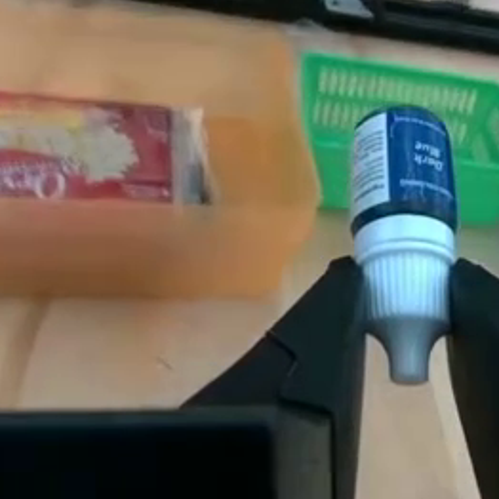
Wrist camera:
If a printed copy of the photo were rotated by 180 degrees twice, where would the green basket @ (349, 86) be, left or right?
right
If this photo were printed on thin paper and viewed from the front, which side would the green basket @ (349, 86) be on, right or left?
right
